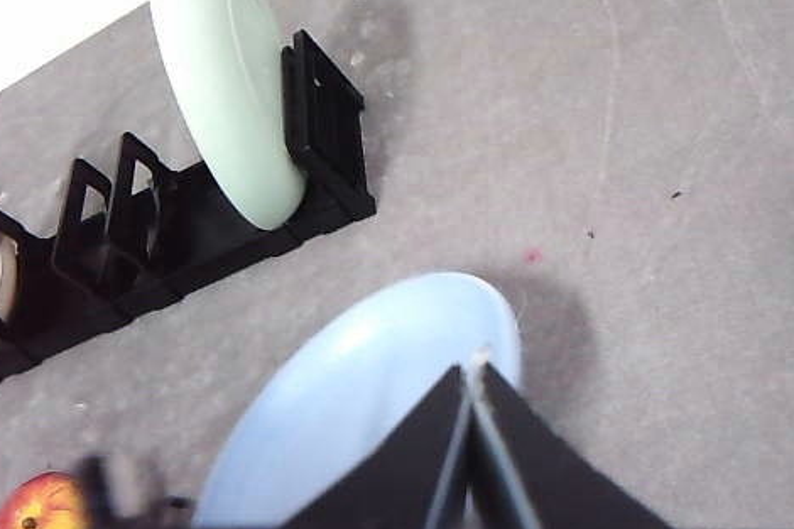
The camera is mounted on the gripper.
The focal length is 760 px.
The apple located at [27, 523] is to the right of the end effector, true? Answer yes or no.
no
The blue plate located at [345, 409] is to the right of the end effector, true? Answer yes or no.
no
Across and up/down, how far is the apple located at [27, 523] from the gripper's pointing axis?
left by 9.9 in; down by 9.3 in
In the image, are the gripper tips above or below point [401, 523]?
above
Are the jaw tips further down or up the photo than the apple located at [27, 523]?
up
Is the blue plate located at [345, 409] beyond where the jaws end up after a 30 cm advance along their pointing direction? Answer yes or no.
no
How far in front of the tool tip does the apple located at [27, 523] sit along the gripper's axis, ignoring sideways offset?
about 9.0 in
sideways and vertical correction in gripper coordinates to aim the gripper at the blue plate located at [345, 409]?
left by 2.7 in; down by 6.3 in
